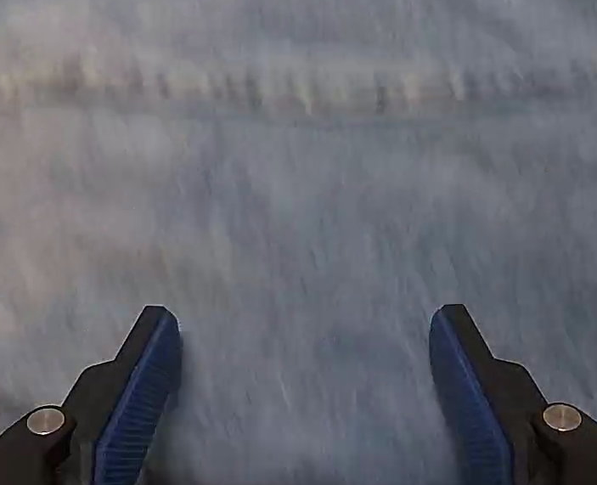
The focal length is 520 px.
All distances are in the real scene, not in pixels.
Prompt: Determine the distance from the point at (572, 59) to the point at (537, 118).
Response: 0.9 in

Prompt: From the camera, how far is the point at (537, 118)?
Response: 5.0 in

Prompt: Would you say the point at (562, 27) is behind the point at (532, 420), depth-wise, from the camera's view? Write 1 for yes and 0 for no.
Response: 1

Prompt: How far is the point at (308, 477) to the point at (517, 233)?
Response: 3.0 in

